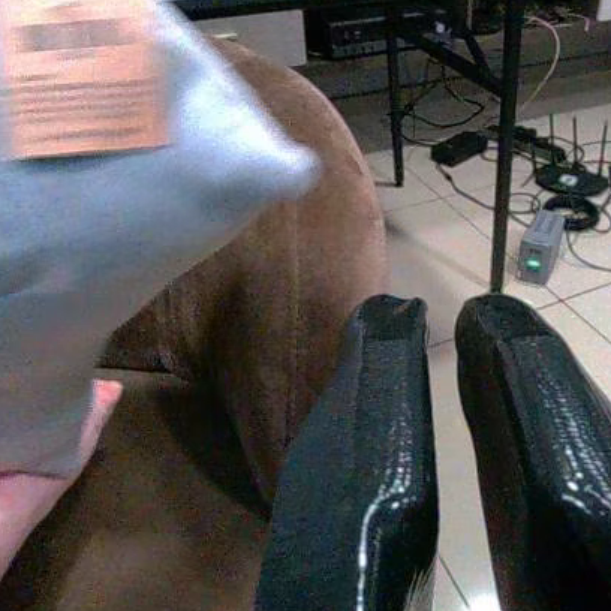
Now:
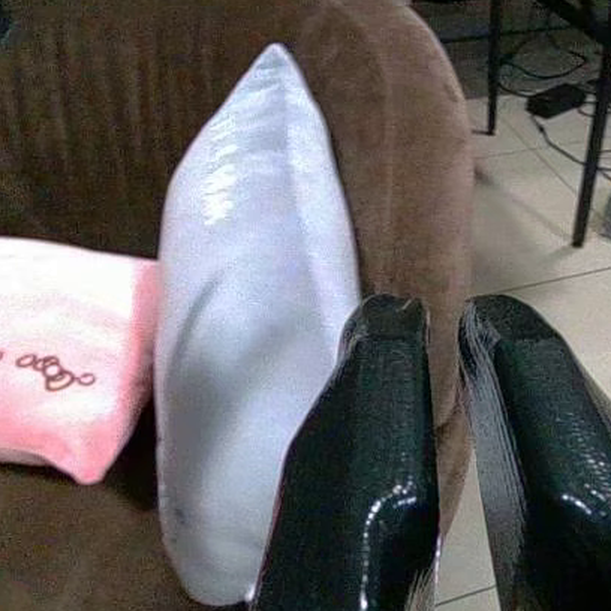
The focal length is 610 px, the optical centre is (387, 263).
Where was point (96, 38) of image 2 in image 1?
out of view
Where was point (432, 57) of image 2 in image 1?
[331, 126]
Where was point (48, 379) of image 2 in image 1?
out of view
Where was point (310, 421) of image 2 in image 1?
on the gripper
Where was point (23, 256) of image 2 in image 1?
out of view
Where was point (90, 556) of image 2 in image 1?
out of view
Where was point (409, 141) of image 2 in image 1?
[315, 218]
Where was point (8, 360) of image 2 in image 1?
out of view
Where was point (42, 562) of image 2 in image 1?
out of view
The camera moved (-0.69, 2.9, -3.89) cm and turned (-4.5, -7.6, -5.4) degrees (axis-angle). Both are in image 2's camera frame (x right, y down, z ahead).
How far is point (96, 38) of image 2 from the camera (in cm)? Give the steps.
Same point in image 1: out of view, so can't triangulate
Depth by eye ≈ 72.5 cm
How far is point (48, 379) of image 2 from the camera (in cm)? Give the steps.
Same point in image 1: out of view, so can't triangulate
Depth by eye ≈ 47.2 cm
